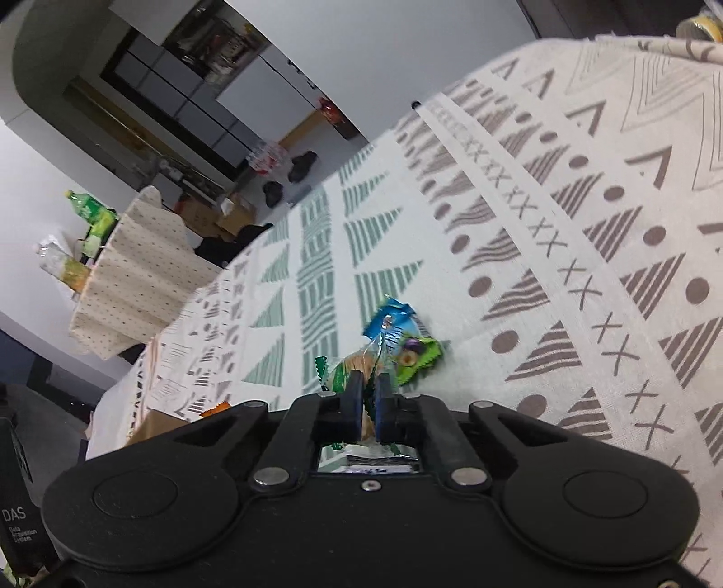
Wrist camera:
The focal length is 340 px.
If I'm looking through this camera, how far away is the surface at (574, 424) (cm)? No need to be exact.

Approx. 14 centimetres.

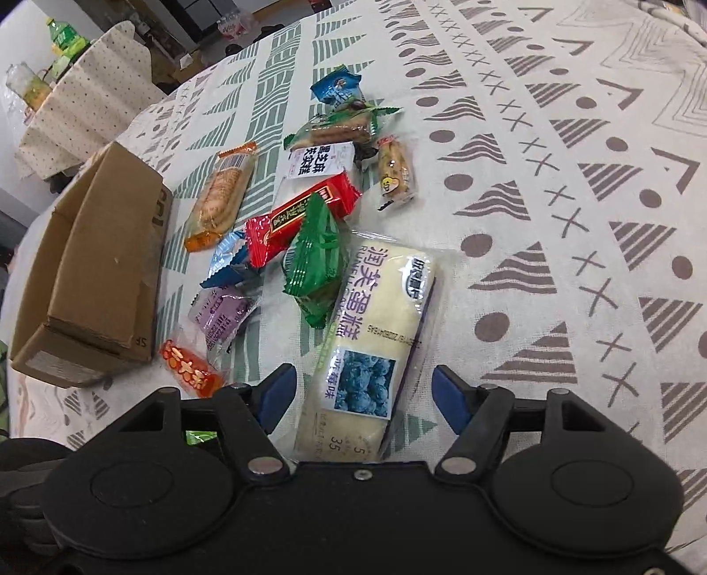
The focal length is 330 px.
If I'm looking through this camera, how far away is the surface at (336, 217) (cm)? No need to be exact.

Approx. 17 centimetres.

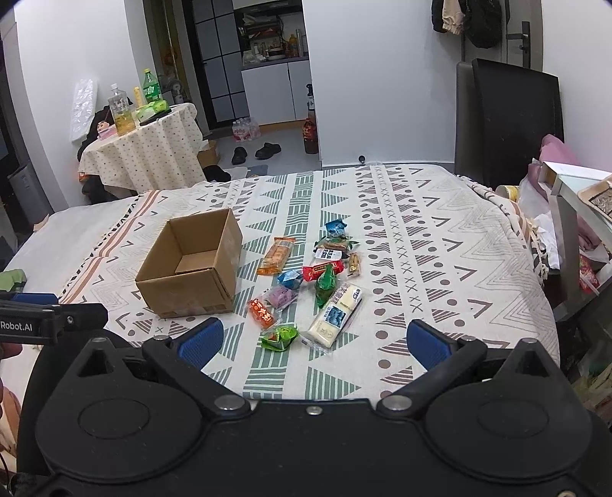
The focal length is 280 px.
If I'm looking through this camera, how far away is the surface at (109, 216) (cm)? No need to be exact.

Approx. 88 centimetres.

